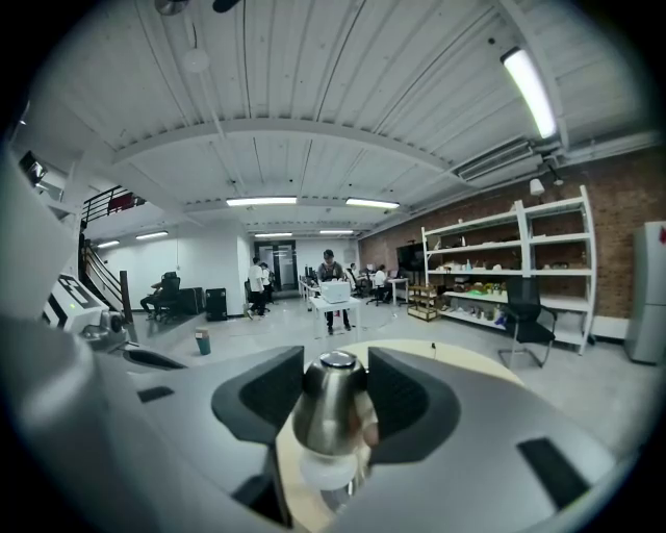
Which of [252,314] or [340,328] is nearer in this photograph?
[340,328]

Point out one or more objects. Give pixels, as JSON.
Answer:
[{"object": "steel cone", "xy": [330, 405]}]

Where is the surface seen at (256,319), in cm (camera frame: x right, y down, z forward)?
(-202.7, 132.0, 376.8)

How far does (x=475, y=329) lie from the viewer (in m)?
2.025

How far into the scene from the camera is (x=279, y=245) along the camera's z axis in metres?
5.281

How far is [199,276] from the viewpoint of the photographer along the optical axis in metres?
3.596

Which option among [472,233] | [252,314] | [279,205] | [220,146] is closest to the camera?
[220,146]

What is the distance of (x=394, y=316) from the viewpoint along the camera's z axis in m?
3.349

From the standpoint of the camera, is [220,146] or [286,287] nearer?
[220,146]

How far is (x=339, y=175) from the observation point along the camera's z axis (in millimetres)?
2537

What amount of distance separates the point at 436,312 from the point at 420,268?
3.976 ft

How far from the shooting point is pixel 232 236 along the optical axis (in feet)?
12.918

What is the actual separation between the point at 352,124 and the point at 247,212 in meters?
3.335

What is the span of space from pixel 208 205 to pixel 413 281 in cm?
526.9

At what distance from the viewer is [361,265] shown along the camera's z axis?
19.197 ft

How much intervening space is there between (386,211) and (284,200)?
2438 millimetres

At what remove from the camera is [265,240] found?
17.109ft

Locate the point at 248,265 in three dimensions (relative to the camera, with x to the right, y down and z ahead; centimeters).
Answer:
(-289.9, -9.3, 492.4)
